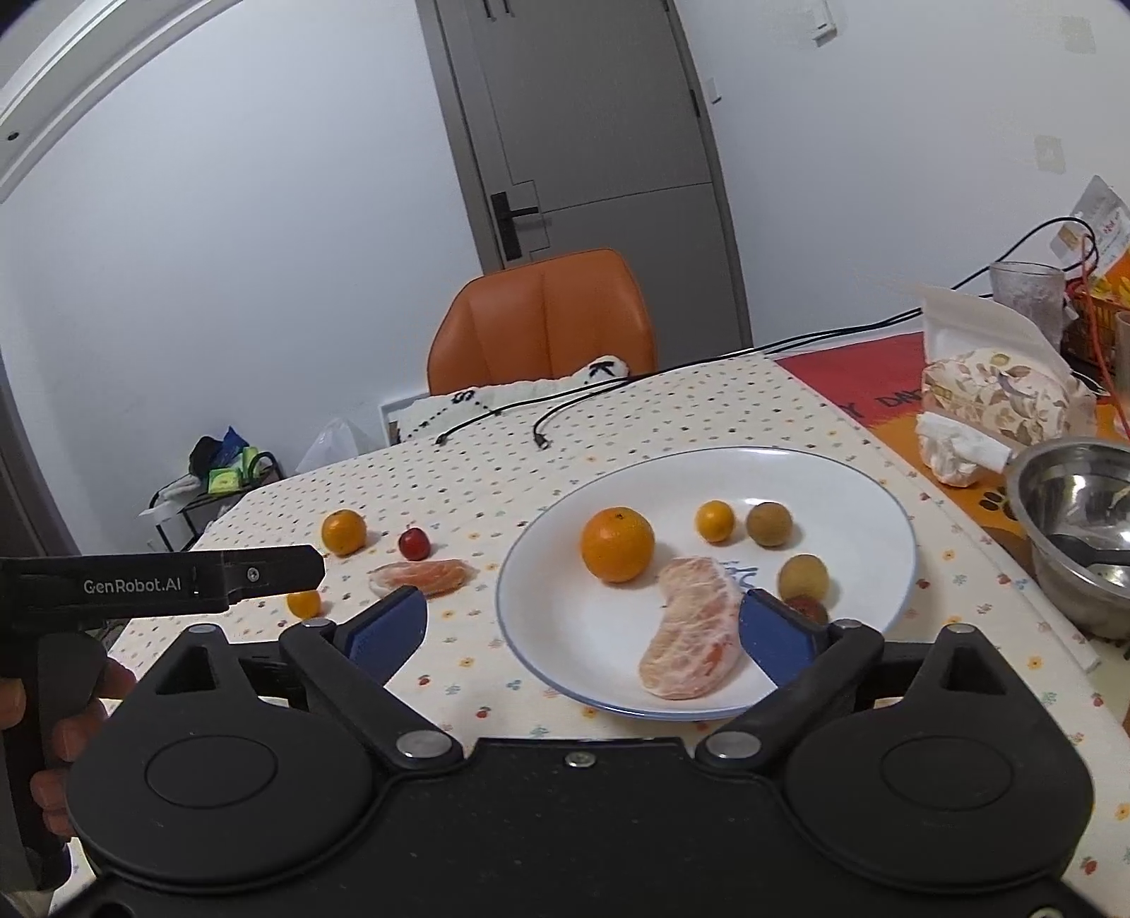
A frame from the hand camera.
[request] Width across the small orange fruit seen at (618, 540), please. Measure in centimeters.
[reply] 4.0 cm or so.
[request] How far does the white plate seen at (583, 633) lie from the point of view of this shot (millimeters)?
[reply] I'd say 259 mm.
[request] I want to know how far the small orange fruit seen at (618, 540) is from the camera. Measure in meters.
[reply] About 0.277 m from the camera.
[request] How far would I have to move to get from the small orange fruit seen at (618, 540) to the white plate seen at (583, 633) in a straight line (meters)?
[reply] Somewhere around 0.052 m.
